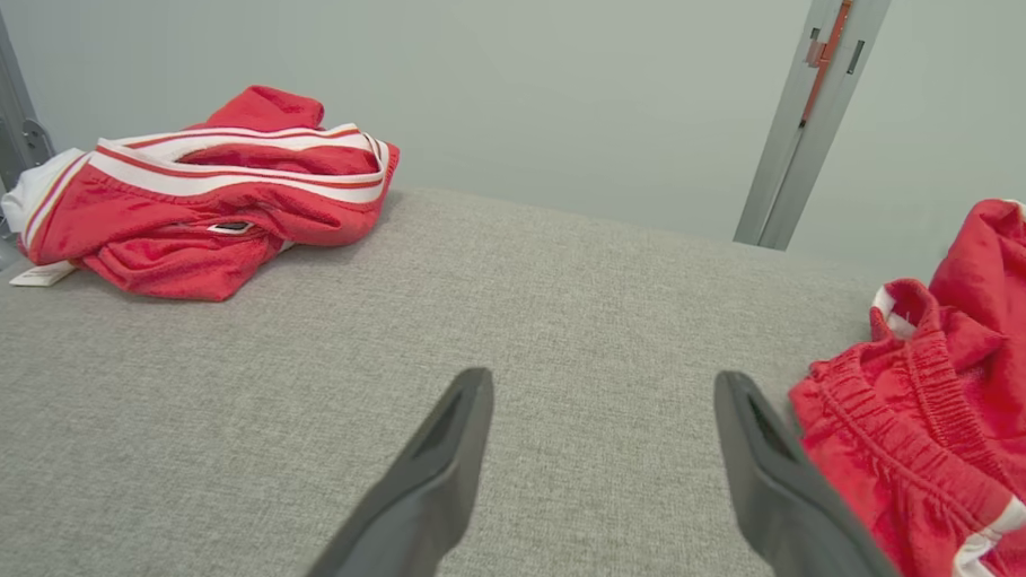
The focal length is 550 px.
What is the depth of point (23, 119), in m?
0.705
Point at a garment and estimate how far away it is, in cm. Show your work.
Position in the image: (173, 208)
Opposite edges: (35, 262), (385, 143)
Span in pixels = √((385 - 35)² + (262 - 143)²) = 370 px
True span ≈ 19.7 cm
Distance from the camera = focal length · true span / span in pixels = 550 · 19.7 / 370 = 29.3 cm
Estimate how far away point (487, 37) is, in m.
0.617
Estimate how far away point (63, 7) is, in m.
0.629
